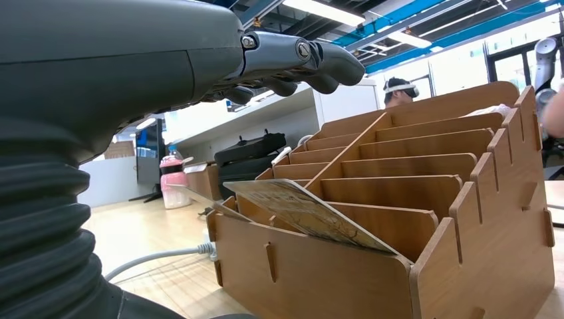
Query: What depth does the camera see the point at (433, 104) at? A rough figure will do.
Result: 9 inches
